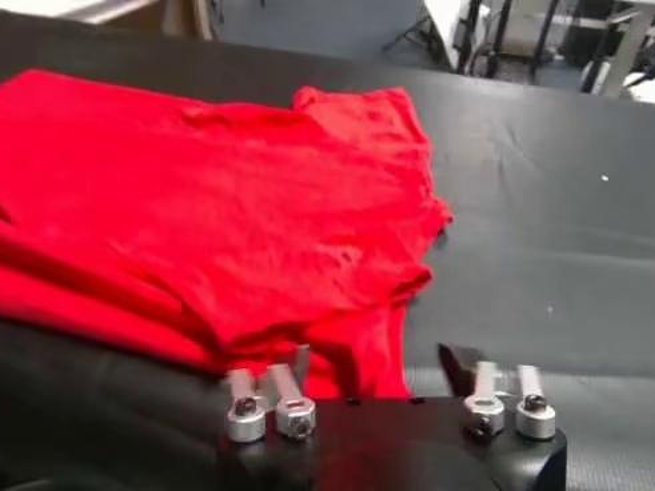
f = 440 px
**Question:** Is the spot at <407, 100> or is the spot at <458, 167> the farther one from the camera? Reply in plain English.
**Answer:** The spot at <407, 100> is further.

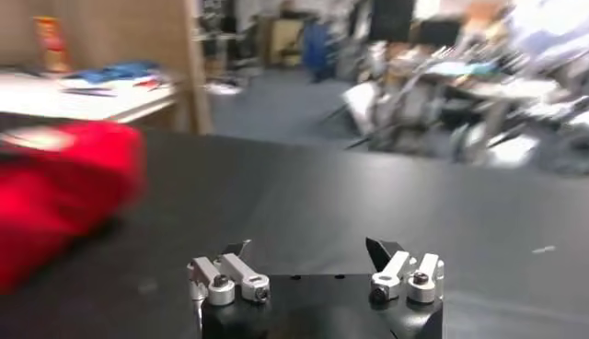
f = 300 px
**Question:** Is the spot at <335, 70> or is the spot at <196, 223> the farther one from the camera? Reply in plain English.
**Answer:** The spot at <335, 70> is further.

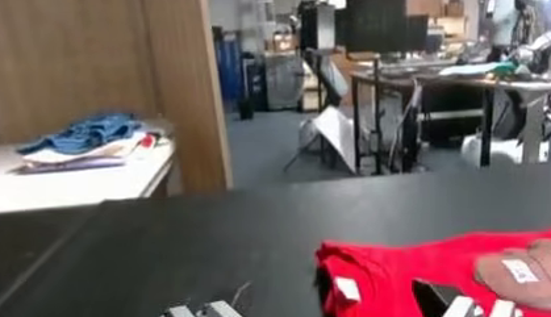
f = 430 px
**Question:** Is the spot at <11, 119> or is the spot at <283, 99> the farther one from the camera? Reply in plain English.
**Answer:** The spot at <283, 99> is further.

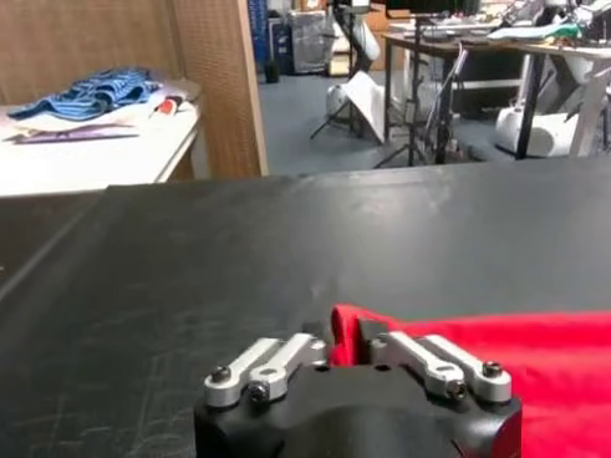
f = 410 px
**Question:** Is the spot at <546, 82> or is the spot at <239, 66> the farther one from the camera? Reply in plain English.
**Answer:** The spot at <546, 82> is further.

